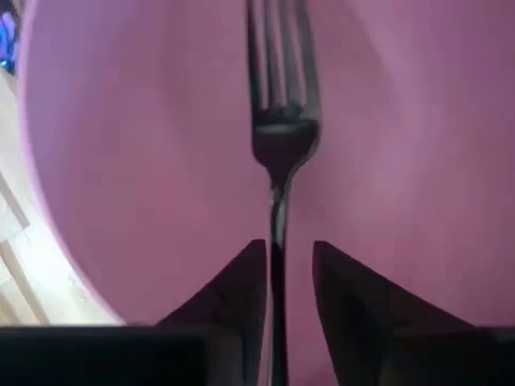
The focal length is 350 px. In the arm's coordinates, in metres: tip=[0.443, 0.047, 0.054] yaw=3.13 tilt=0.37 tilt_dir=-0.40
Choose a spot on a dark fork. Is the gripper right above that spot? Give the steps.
Dark fork: pixel (285, 116)
Spot straight below the gripper: (316, 214)
Error right in the image ≈ -0.013 m
Error up in the image ≈ 0.042 m
Image right, in the arm's axes = (cos(yaw), sin(yaw)) = (cos(3.13), sin(3.13)) = (-1.000, 0.012)
Image up, in the arm's axes = (-sin(yaw), cos(yaw)) = (-0.012, -1.000)
Move = error right × image right + error up × image up = -0.013 × (-1.000, 0.012) + 0.042 × (-0.012, -1.000) = (0.012, -0.042) m
Target = tip + move = (0.443, 0.047) + (0.012, -0.042) = (0.455, 0.005) m
Length of the move = √(0.012² + (-0.042)²) = 0.044 m
Lined up (within 0.02 m)? 0.044 ≥ 0.02, so no
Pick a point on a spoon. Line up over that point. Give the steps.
Spoon: pixel (0, 42)
Spot straight below the gripper: (316, 214)
Error right in the image ≈ -0.185 m
Error up in the image ≈ 0.082 m
Image right, in the arm's axes = (cos(yaw), sin(yaw)) = (cos(3.13), sin(3.13)) = (-1.000, 0.012)
Image up, in the arm's axes = (-sin(yaw), cos(yaw)) = (-0.012, -1.000)
Move = error right × image right + error up × image up = -0.185 × (-1.000, 0.012) + 0.082 × (-0.012, -1.000) = (0.184, -0.084) m
Target = tip + move = (0.443, 0.047) + (0.184, -0.084) = (0.627, -0.037) m
Length of the move = √(0.184² + (-0.084)²) = 0.202 m
Lined up already (within 0.02 m)? 0.202 ≥ 0.02, so no
